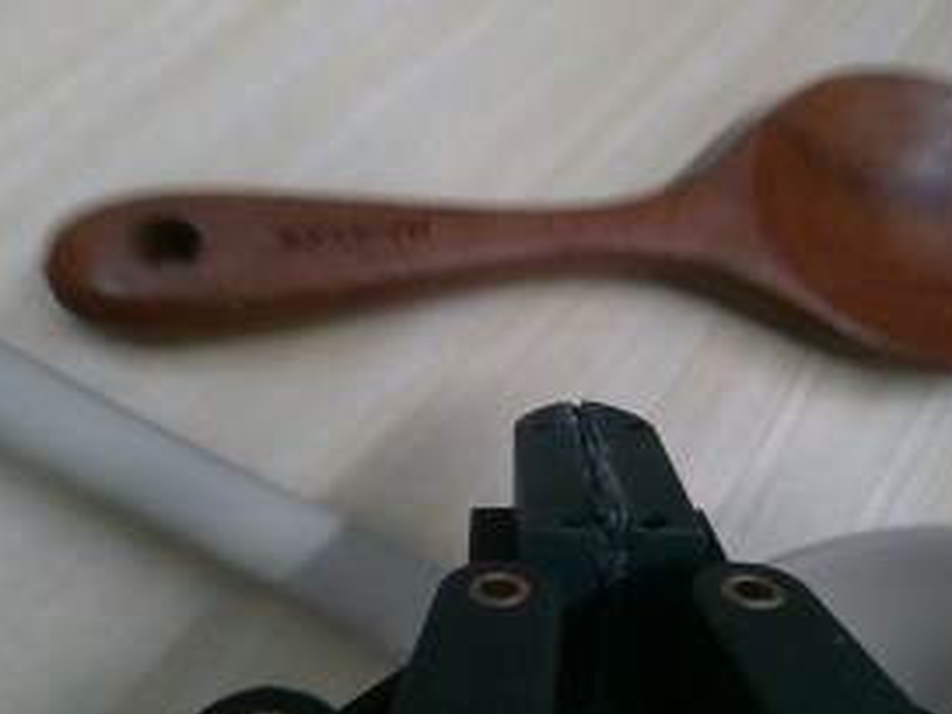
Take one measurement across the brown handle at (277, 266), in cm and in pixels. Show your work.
True size ≈ 8.4 cm
Endpoints: (47, 266), (575, 266)
Size in the image = 575 - 47 = 528 px
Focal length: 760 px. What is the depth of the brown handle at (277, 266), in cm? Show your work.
Distance = focal length × true size / size in the image = 760 × 8.4 / 528 = 12.1 cm
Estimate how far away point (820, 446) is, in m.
0.15
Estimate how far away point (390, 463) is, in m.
0.13
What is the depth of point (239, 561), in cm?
10.6
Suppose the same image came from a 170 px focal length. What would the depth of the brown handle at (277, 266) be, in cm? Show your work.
Distance = focal length × true size / size in the image = 170 × 8.4 / 528 = 2.7 cm
